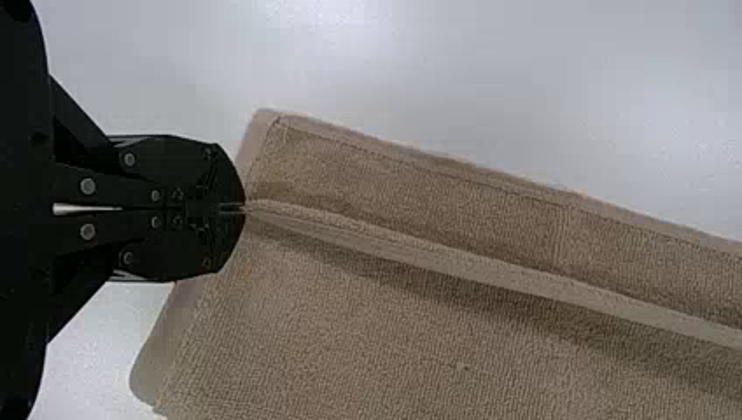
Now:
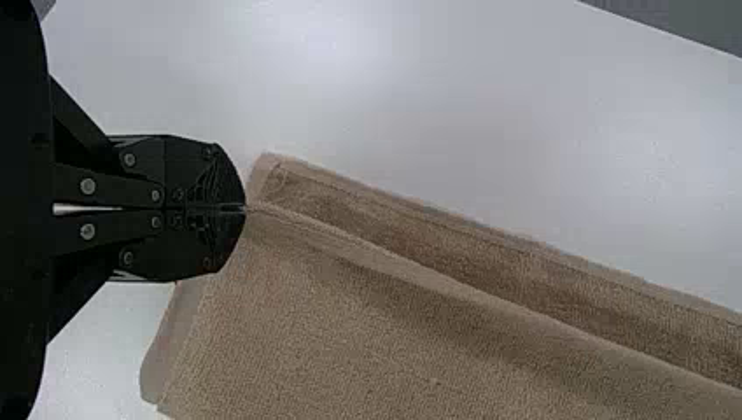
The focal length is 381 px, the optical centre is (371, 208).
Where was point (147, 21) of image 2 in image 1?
out of view
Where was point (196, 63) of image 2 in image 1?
out of view
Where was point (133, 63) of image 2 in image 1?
out of view
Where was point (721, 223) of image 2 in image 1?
out of view
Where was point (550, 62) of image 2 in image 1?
out of view
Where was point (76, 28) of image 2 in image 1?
out of view
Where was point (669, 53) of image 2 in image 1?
out of view
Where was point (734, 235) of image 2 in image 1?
out of view
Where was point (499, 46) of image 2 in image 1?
out of view
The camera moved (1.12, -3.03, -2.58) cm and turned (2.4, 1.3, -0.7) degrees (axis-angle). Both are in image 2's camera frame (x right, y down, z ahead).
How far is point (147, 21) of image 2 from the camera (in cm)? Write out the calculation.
Same point in image 1: out of view, so can't triangulate
Depth ~ 29.8 cm
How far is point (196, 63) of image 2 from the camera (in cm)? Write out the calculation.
Same point in image 1: out of view, so can't triangulate
Depth ~ 29.1 cm
